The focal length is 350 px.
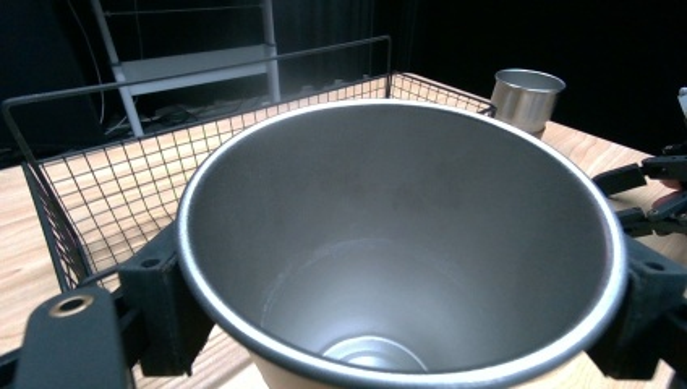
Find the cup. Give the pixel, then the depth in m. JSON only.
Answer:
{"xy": [405, 226], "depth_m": 0.134}

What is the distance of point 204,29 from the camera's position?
180.9cm

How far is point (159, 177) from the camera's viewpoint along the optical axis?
36.7cm

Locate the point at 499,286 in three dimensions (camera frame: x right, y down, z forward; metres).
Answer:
(0.044, 0.026, 0.100)

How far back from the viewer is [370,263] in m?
0.14

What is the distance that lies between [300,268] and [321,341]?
38 millimetres

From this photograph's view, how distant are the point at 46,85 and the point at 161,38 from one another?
1.993ft

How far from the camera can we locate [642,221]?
0.911ft

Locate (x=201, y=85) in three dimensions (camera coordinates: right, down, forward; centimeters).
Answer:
(-82.9, -64.1, 204.6)

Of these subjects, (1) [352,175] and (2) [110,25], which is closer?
(1) [352,175]

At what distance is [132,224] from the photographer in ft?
1.00

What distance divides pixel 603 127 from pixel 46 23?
1792mm

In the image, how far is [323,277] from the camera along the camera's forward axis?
137 mm

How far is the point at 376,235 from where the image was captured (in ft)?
0.46

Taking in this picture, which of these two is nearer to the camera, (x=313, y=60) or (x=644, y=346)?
(x=644, y=346)

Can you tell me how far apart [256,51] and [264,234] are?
191.4 centimetres

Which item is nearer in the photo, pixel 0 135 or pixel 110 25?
pixel 0 135

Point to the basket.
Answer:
(98, 187)

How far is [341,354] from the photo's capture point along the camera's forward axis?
0.473 feet
